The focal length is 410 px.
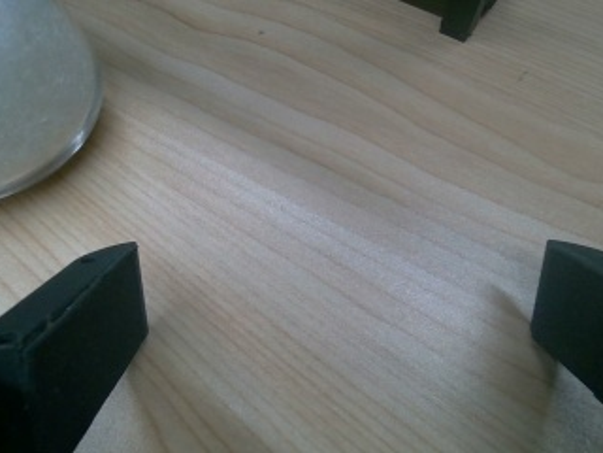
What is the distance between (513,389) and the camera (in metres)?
0.104

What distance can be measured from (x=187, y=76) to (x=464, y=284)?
122 mm

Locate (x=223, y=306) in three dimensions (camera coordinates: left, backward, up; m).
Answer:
(0.022, -0.114, -0.022)

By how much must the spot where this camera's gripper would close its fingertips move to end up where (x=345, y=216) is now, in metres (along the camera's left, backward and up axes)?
(-0.006, -0.015, 0.010)

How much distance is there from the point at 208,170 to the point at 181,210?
16mm

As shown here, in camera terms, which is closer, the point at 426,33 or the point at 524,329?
the point at 524,329

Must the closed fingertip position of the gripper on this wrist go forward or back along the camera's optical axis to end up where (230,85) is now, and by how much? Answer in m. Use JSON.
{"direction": "forward", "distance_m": 0.038}

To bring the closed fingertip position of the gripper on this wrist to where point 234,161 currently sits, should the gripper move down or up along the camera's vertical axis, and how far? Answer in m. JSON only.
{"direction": "up", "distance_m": 0.028}

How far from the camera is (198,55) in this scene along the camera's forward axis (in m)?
0.159

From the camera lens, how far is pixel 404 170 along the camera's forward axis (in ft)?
0.445

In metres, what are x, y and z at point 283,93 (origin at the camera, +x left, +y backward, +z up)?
(0.007, -0.149, 0.048)

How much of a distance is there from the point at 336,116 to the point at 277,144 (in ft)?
0.078

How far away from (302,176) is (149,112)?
0.062 metres

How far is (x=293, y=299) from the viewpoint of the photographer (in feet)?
0.378

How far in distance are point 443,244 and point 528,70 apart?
0.283 feet

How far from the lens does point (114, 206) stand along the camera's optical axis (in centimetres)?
12.9

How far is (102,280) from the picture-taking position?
6.5 cm

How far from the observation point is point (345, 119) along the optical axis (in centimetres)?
14.5

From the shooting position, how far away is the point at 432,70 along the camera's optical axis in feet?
0.518

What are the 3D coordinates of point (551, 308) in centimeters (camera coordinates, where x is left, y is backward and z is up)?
(-5.1, -8.4, -1.7)

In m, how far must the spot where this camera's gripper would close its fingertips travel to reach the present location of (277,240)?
0.018

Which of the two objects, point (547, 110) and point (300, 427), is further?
point (547, 110)

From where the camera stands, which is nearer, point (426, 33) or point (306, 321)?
point (306, 321)

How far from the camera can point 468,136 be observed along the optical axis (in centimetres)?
14.3

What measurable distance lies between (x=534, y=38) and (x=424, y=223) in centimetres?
10.3
